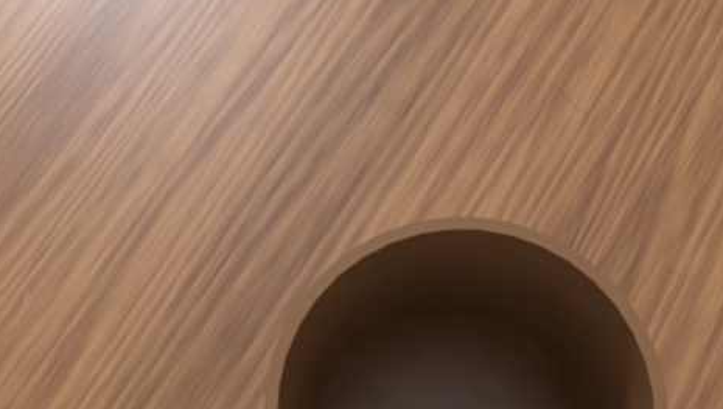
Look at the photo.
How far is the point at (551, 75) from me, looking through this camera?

approx. 32.1 centimeters

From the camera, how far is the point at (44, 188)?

approx. 31.3 centimeters

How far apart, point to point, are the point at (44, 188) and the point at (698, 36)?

approx. 21.7 centimeters

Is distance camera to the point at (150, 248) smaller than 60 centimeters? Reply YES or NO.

YES

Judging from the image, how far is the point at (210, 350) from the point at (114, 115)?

approx. 8.5 centimeters

